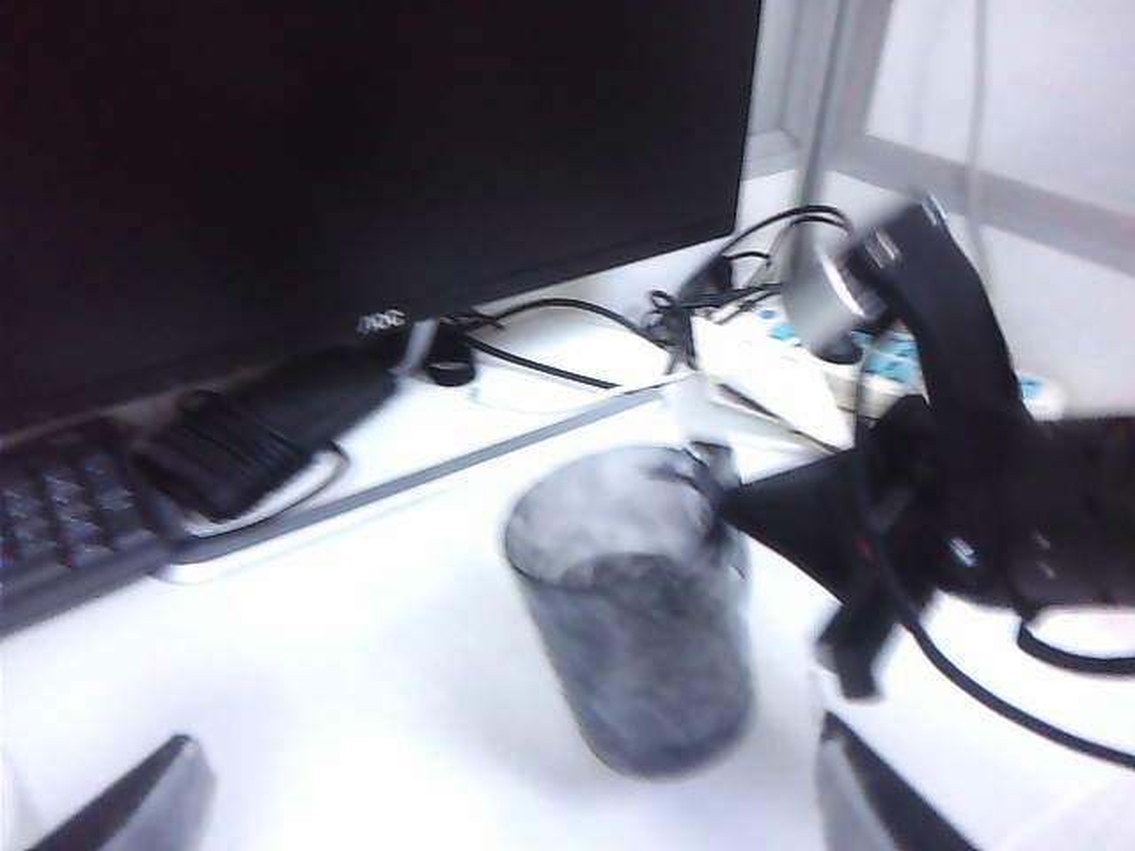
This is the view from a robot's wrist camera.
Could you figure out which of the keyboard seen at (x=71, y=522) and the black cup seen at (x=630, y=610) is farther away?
The keyboard.
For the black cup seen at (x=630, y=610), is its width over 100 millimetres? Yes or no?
No.
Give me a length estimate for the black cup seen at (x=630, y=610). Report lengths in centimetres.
12.8 centimetres.
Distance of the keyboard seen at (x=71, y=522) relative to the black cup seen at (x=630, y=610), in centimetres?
30.6 centimetres.
